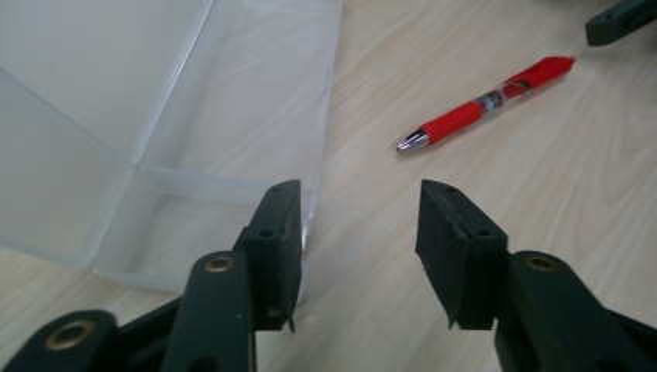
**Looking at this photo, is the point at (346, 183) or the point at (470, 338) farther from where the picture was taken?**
point at (346, 183)

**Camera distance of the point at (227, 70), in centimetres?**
19.1

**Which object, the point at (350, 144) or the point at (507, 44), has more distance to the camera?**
point at (507, 44)

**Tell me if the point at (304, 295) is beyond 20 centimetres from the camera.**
no

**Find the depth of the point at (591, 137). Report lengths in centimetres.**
19.5

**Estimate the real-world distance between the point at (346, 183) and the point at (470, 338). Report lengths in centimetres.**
8.5

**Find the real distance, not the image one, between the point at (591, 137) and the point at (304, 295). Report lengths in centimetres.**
18.8

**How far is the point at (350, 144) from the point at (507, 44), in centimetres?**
14.6

